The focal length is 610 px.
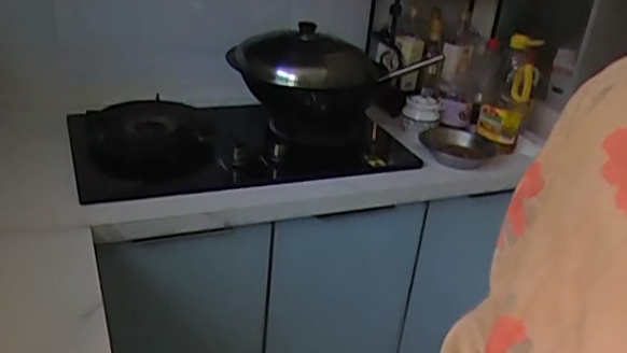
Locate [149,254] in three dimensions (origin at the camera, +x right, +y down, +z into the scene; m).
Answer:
(-0.321, 0.152, 1.188)

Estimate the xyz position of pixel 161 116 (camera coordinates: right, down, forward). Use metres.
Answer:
(-0.365, -0.143, 1.459)

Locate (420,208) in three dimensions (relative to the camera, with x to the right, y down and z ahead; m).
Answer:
(0.251, 0.074, 1.423)

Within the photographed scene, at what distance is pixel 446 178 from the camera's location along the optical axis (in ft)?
4.736

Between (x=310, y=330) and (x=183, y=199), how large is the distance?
55.1 centimetres

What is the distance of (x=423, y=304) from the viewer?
5.492 ft

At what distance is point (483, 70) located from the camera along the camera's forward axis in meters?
1.732

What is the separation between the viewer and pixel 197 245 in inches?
48.16

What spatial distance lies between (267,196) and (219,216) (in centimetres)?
12.0

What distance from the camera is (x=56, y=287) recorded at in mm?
1101

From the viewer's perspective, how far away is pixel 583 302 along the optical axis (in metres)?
0.247

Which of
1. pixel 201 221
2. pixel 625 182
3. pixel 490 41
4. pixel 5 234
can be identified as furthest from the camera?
pixel 490 41

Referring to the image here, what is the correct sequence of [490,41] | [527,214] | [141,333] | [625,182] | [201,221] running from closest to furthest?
[625,182], [527,214], [201,221], [141,333], [490,41]

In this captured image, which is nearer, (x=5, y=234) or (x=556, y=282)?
(x=556, y=282)

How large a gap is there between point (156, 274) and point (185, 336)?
21.8cm

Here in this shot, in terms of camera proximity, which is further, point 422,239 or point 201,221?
point 422,239

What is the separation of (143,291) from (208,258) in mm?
147

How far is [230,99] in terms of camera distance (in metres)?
1.747

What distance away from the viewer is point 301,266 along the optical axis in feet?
4.526

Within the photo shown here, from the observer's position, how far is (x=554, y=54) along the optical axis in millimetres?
1674

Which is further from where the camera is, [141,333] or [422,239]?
[422,239]

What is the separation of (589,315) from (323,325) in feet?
4.406

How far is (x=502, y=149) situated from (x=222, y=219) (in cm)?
74.1
